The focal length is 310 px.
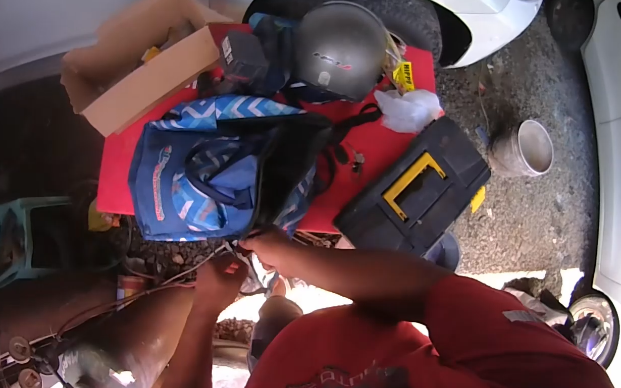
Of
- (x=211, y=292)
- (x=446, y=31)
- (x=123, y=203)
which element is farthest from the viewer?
(x=446, y=31)

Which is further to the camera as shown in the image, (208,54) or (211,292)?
(208,54)

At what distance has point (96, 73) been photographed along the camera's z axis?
68.8 centimetres

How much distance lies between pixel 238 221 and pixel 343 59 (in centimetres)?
41.1

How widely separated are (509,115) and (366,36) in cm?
163.7

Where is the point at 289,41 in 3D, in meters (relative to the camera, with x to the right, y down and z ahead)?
(-0.048, -0.370, 0.689)

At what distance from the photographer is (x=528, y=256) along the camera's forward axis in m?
1.612

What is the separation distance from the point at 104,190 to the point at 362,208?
0.713 m

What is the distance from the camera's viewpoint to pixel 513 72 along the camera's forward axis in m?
1.787

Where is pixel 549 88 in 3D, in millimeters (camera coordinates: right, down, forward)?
(1862, -867, 1782)

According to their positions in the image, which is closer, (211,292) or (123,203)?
(211,292)

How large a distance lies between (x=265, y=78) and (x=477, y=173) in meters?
0.538

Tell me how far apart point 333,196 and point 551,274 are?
1866 mm

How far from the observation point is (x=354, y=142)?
835 millimetres

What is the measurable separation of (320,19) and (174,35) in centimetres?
45.4

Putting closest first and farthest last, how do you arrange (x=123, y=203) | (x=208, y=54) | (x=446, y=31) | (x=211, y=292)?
(x=211, y=292)
(x=208, y=54)
(x=123, y=203)
(x=446, y=31)

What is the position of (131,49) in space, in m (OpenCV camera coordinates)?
(-0.511, -0.434, 0.724)

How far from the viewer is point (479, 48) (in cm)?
97.5

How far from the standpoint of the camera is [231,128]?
682 mm

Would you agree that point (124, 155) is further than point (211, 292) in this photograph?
Yes

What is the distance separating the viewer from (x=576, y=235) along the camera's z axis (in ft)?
5.439

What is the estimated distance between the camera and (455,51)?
42.94 inches

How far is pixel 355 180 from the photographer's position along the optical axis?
818 mm
